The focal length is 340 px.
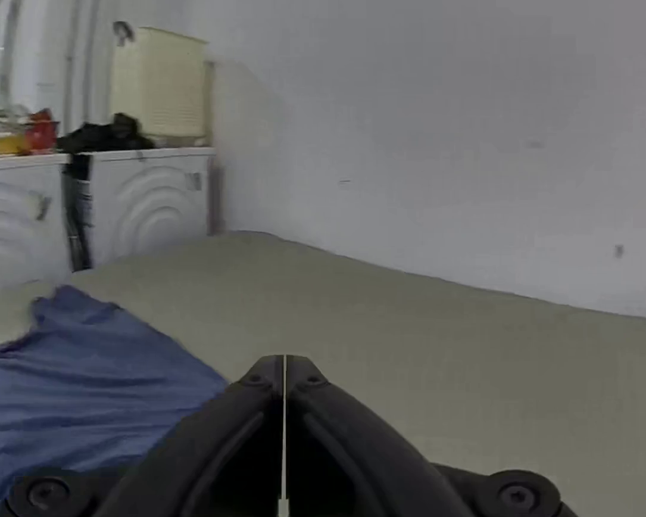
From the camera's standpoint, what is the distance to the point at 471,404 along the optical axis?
1.659 ft

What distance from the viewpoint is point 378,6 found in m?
0.965

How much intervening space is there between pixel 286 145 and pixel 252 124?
0.205 metres

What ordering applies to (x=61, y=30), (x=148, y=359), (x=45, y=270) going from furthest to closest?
(x=61, y=30) > (x=45, y=270) > (x=148, y=359)

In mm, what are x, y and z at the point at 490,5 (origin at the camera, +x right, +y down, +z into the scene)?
(569, -779, 798)

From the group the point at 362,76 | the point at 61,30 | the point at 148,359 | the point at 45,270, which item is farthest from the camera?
the point at 61,30

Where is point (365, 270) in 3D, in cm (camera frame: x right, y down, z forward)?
(13.8, 3.9, 110.7)

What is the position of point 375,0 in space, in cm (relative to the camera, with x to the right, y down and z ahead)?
(21.3, -90.1, 96.0)

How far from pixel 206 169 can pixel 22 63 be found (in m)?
1.765

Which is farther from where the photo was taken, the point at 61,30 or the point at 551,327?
the point at 61,30

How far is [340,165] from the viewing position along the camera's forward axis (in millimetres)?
1210

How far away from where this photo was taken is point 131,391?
45.0 cm

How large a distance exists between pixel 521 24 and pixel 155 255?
1.408m

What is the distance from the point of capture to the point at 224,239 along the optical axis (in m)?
1.277

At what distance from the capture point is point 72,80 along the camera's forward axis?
4.838 feet

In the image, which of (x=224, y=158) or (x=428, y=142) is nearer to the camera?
(x=428, y=142)

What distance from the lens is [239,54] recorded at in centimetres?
129.0

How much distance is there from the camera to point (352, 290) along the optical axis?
935 millimetres

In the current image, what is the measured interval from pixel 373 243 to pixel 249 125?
734 mm

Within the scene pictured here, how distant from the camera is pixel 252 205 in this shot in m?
1.456

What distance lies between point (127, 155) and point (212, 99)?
621mm

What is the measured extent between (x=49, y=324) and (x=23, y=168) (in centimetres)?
52.3

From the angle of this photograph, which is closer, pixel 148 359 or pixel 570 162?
pixel 148 359
